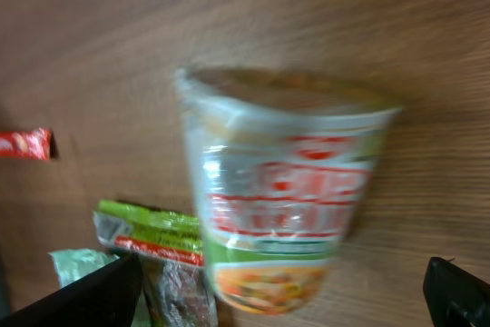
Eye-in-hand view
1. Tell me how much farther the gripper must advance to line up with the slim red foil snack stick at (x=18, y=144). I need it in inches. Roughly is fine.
9in more.
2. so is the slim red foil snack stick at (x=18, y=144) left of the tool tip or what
Yes.
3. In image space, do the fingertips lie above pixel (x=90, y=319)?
Yes.
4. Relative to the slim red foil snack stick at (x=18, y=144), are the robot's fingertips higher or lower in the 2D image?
In the 2D image, the robot's fingertips appear lower than the slim red foil snack stick at (x=18, y=144).
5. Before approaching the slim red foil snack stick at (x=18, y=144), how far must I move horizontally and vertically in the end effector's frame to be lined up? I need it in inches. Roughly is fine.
You'd move 12in to the left and 2in down.
